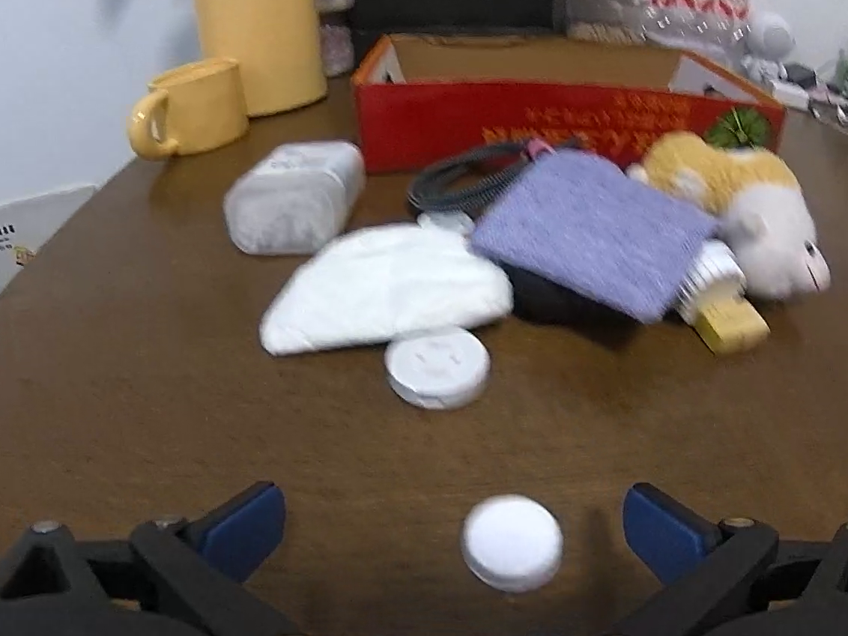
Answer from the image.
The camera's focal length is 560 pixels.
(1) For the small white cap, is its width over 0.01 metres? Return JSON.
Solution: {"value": true}
